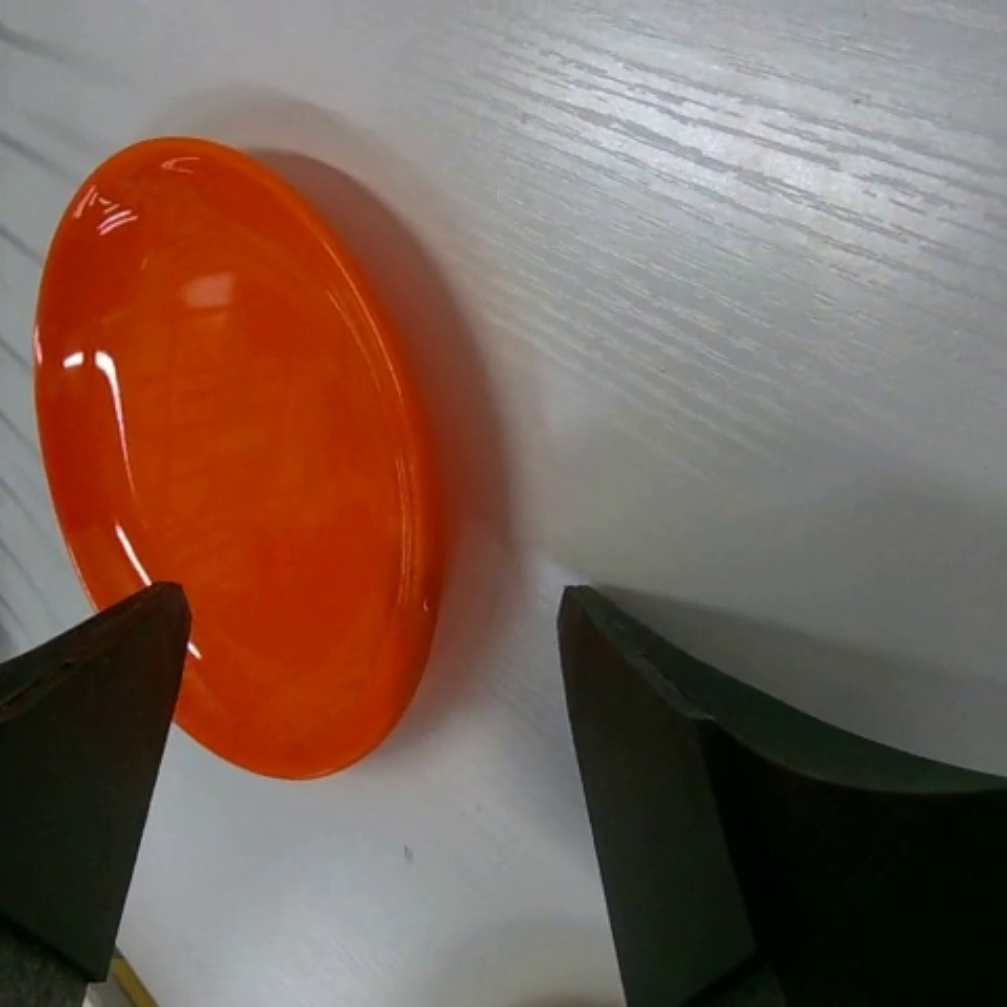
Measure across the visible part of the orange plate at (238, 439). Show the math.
Real size ≈ 14.3 cm
Edge pixels: (134, 145), (341, 766)
Apparent size = √((341 - 134)² + (766 - 145)²) = 655 px
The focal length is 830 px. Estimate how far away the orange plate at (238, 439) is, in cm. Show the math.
Distance = focal length · real size / apparent size = 830 · 14.3 / 655 = 18.1 cm
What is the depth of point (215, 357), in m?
0.20
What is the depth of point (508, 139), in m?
0.14
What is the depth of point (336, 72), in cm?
15.8
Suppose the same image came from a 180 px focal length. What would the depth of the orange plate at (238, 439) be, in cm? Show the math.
Distance = focal length · real size / apparent size = 180 · 14.3 / 655 = 3.9 cm
